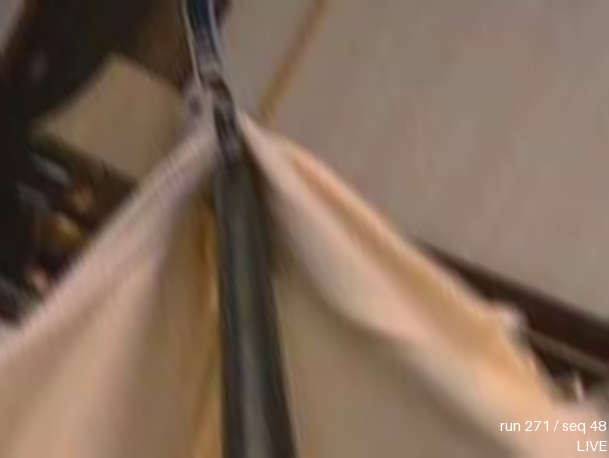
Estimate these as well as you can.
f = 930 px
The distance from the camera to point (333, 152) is 2.56 metres.
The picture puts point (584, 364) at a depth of 1.90 metres.
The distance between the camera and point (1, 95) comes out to 3.73 metres.
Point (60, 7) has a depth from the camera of 3.79 metres.
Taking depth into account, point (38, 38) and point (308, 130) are 1.61 metres apart.
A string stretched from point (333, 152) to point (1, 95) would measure 1.76 metres.
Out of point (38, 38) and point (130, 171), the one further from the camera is point (38, 38).
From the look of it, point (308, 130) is 2.64 metres from the camera.
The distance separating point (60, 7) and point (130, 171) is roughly 1.44 metres.
